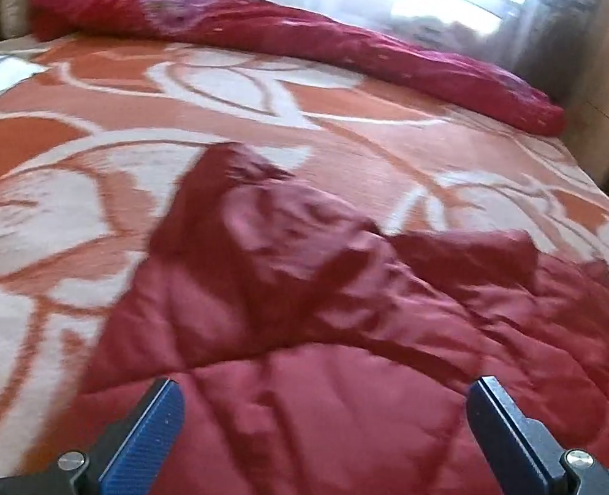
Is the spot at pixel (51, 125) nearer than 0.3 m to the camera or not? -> No.
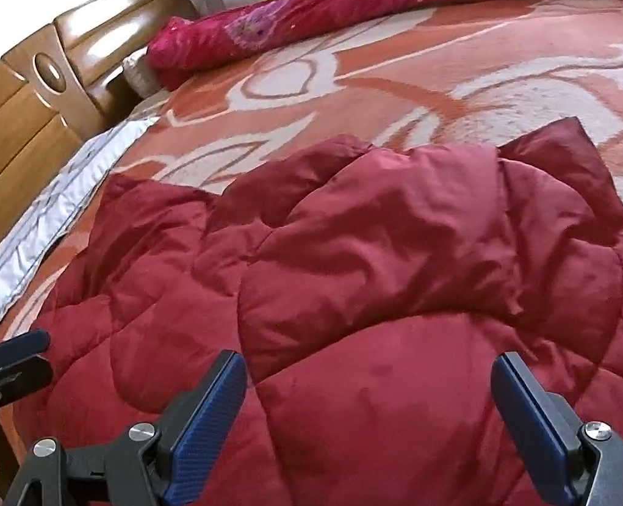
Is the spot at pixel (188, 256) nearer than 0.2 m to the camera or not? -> No.
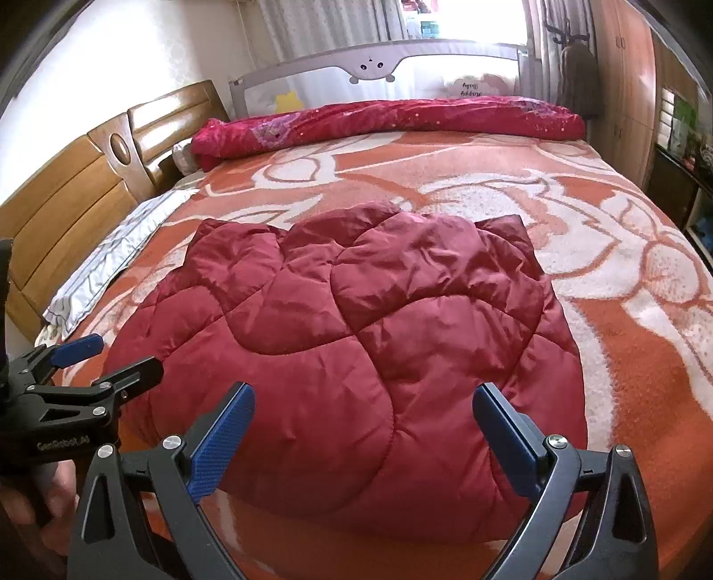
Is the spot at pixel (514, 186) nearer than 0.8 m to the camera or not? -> Yes.
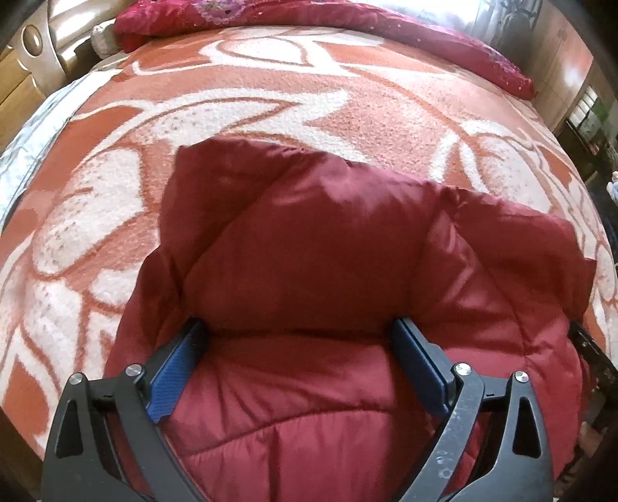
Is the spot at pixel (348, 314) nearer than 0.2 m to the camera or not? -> Yes.
